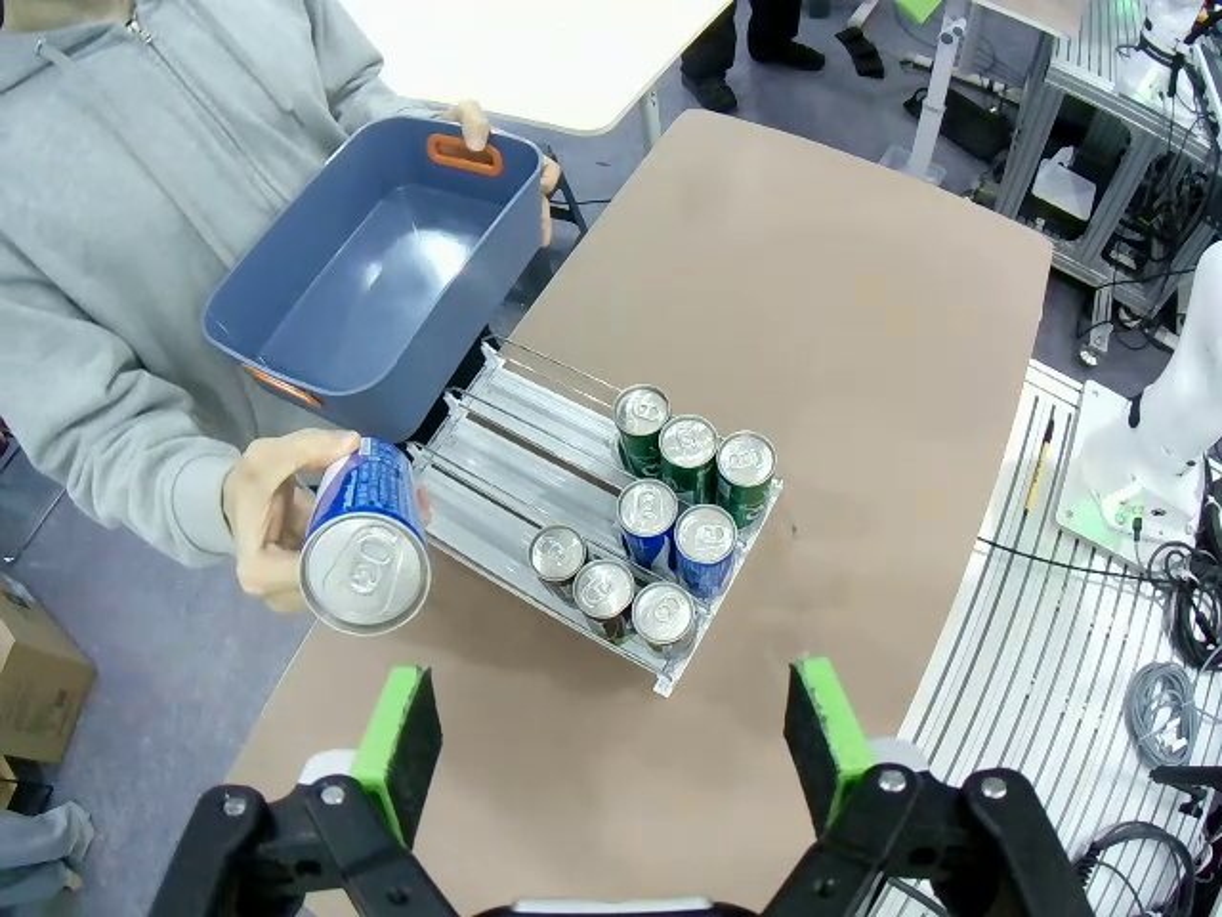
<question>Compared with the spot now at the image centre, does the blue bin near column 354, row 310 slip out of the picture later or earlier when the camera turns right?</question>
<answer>earlier</answer>
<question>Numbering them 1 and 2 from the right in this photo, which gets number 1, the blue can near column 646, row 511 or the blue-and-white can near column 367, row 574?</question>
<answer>the blue can</answer>
